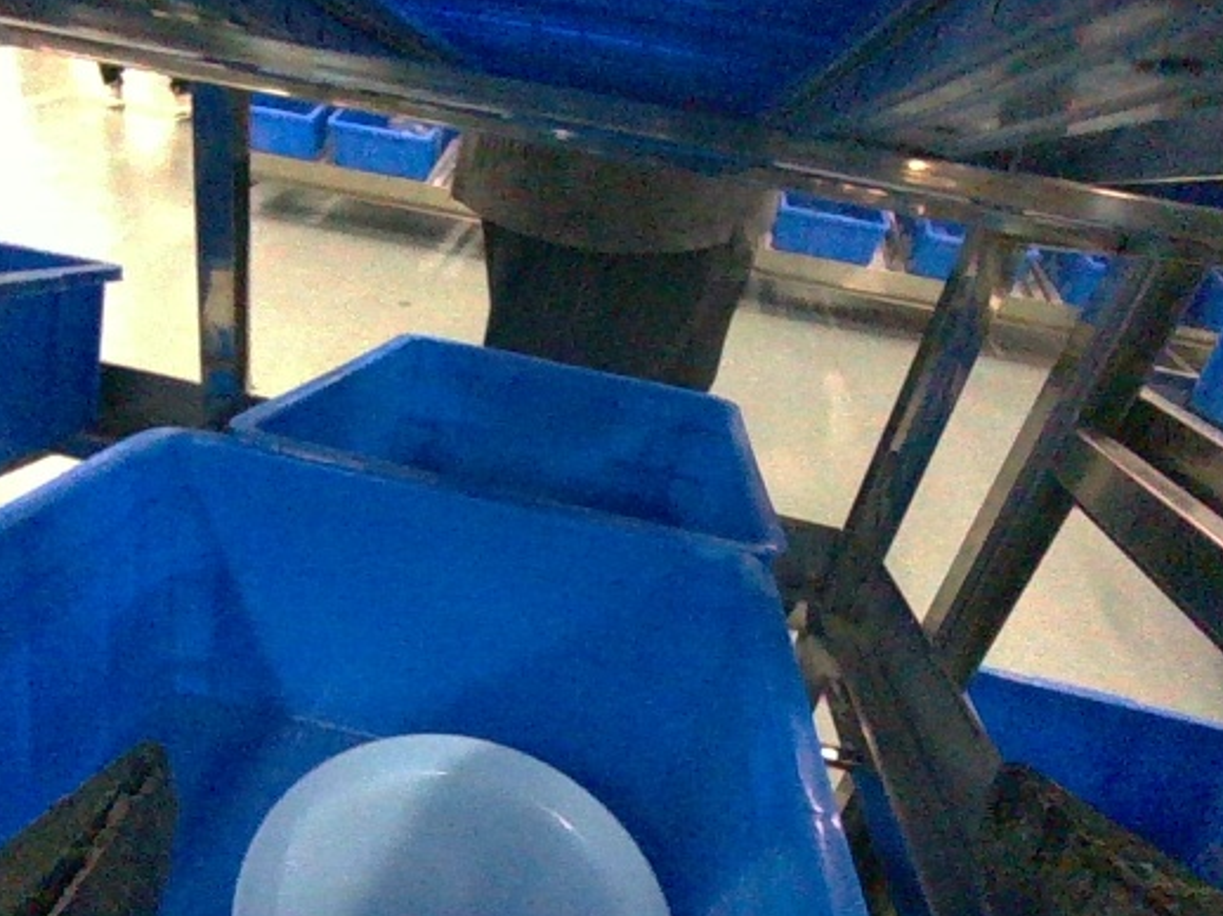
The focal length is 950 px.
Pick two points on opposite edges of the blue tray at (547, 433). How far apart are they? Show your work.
Real size ~ 33.2 cm
Opposite edges: (308, 382), (760, 480)
Size in the image = sqrt((760 - 308)**2 + (480 - 382)**2) = 463 px
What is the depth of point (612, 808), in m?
0.539
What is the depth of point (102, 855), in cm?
8.2
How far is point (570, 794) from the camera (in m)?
0.488
